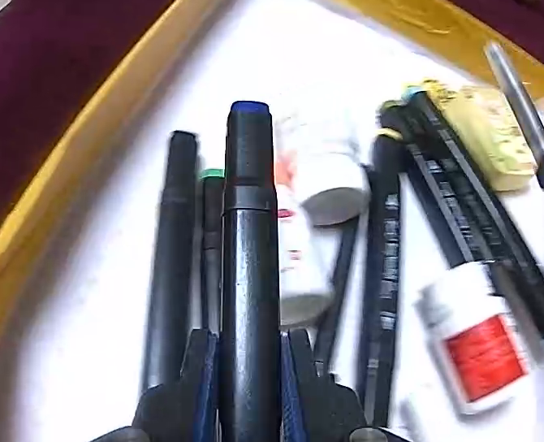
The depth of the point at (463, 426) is 18.3 centimetres.
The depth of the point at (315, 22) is 28.3 centimetres.
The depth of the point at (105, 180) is 18.8 centimetres.
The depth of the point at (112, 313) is 16.5 centimetres.
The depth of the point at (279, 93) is 24.2 centimetres.
